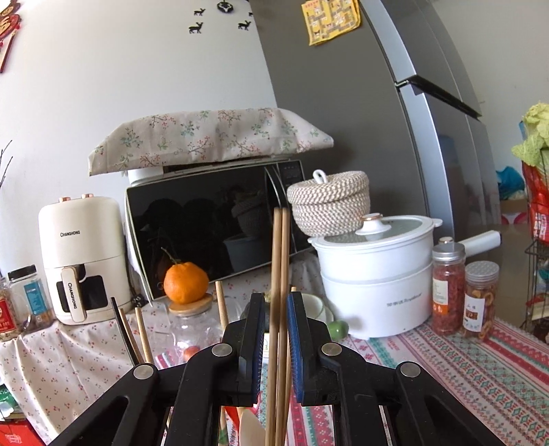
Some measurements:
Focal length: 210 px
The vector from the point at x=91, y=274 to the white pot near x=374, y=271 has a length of 582 millimetres.
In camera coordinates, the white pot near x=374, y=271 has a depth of 361 millimetres.
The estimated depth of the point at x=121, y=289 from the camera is 519 millimetres.
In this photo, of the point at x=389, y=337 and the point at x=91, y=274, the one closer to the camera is the point at x=389, y=337.
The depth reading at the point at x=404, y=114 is 554 millimetres.
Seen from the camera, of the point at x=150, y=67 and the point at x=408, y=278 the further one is the point at x=150, y=67.
